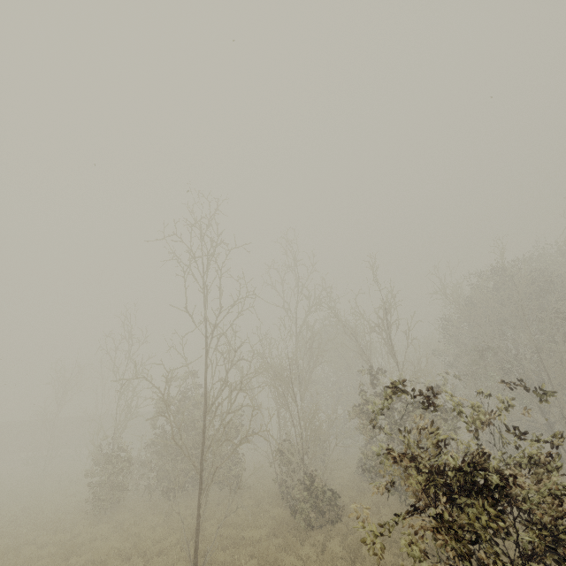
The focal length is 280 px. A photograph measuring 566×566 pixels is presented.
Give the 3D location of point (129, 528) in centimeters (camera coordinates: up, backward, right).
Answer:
(-1032, -1191, -646)

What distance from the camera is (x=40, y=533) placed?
13.1m

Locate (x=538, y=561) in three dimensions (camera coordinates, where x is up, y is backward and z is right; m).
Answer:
(-4.05, -4.12, 3.72)

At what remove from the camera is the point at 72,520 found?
14.1 m

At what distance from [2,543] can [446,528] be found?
713 inches

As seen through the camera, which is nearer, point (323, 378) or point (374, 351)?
point (374, 351)

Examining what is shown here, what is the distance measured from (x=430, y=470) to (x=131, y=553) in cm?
1291

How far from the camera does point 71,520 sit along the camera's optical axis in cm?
1413

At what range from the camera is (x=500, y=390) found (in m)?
18.0

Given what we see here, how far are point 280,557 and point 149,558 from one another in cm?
493

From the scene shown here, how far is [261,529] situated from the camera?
11062mm

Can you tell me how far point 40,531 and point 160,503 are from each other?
5300 mm

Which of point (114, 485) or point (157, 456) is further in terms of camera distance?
point (157, 456)

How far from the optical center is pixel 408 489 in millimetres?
3916

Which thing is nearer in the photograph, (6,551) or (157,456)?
(6,551)

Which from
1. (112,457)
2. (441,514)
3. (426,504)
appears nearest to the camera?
(441,514)

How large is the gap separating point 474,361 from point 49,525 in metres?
24.6

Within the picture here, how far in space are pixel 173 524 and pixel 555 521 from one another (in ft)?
46.4

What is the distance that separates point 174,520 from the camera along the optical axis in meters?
12.8

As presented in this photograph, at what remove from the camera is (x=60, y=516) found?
14.5m

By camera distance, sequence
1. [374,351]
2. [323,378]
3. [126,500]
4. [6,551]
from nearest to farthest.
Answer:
[6,551] → [126,500] → [374,351] → [323,378]
